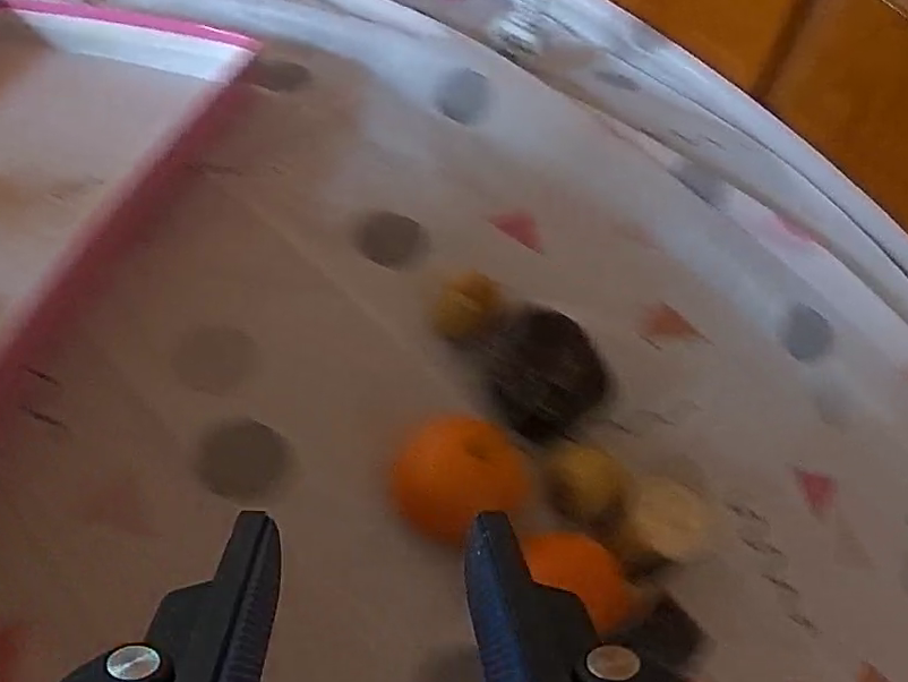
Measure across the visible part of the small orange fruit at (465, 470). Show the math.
Actual span ≈ 4.1 cm
Opposite edges: (397, 509), (512, 444)
Apparent span = sqrt((512 - 397)^2 + (509 - 444)^2) = 132 px
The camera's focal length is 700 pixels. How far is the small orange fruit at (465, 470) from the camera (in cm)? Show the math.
Distance from the camera = focal length * actual span / apparent span = 700 * 4.1 / 132 = 21.7 cm
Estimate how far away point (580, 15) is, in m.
0.455
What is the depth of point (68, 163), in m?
0.299
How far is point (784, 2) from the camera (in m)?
0.361
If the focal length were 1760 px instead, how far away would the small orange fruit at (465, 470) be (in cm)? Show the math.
Distance from the camera = focal length * actual span / apparent span = 1760 * 4.1 / 132 = 54.7 cm
